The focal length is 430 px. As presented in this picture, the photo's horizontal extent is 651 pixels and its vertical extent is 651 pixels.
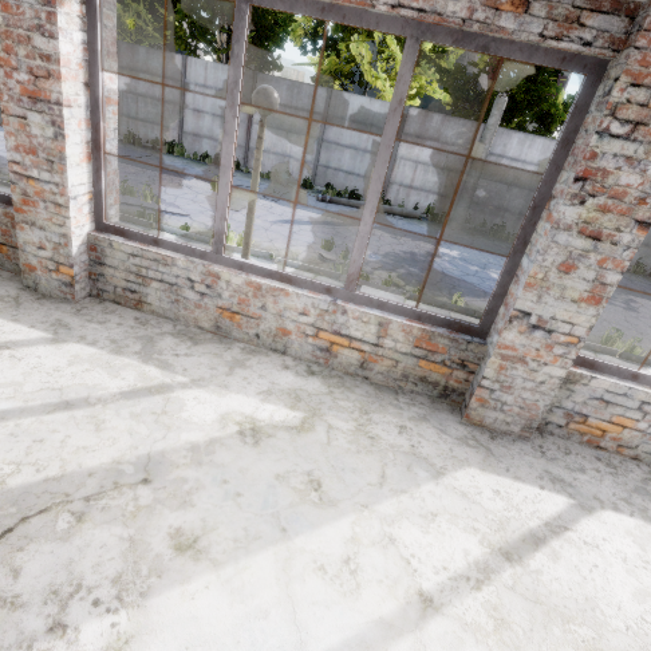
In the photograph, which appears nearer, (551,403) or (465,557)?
(465,557)

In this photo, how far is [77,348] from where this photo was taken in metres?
3.66

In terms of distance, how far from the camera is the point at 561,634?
7.97 ft

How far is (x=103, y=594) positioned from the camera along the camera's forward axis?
82.7 inches

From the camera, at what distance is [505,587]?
8.53ft

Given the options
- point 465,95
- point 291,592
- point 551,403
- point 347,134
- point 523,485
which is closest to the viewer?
point 291,592

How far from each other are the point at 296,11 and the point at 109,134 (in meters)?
2.13

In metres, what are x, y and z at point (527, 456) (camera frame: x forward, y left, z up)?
(3.70, -1.71, -1.11)

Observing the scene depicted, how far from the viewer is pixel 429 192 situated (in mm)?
17170

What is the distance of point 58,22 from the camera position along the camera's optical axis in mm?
3140

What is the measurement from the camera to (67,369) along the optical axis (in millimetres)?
3419

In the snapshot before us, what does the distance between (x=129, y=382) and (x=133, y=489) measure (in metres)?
1.06

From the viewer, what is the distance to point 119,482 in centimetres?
264

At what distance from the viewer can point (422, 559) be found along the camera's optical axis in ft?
8.66

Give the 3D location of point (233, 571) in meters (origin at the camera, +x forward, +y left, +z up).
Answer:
(2.33, 0.50, -1.32)

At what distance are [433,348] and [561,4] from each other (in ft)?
8.49

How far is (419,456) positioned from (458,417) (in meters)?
0.76

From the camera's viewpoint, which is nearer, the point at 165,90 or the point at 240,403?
the point at 240,403

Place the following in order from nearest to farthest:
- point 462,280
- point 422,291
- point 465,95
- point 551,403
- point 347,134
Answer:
point 551,403 < point 422,291 < point 462,280 < point 347,134 < point 465,95

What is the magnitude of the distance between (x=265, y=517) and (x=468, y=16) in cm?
347

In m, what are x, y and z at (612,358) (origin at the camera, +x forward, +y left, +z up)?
(8.89, -5.88, -0.66)

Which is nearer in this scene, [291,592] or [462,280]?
[291,592]

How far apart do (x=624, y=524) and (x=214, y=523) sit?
9.75 feet
